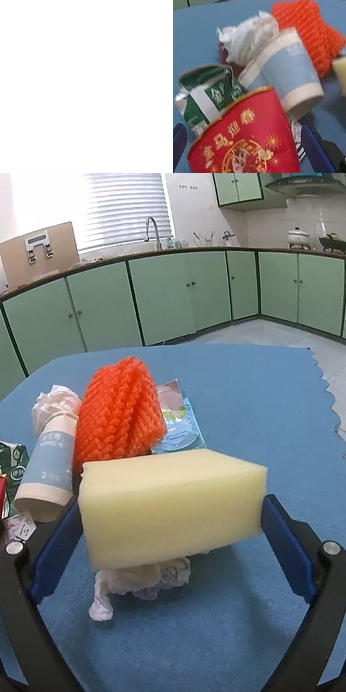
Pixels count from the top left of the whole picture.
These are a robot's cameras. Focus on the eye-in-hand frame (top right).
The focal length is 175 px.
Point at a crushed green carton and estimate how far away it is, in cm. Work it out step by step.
Position in the image: (209, 95)
Edge pixels: (180, 112), (233, 75)
Span in the image = √((233 - 180)² + (112 - 75)²) = 65 px
True span ≈ 6.1 cm
Depth = focal length × true span / span in the image = 175 × 6.1 / 65 = 16.4 cm
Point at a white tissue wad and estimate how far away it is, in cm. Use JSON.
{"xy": [252, 38], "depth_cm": 17.8}
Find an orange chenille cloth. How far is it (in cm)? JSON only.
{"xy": [309, 35], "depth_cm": 18.3}
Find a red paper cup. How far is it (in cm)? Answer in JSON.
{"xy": [247, 157], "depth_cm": 10.1}
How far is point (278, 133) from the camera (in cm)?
10.8
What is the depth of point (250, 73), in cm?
18.5
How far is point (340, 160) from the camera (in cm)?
7.1
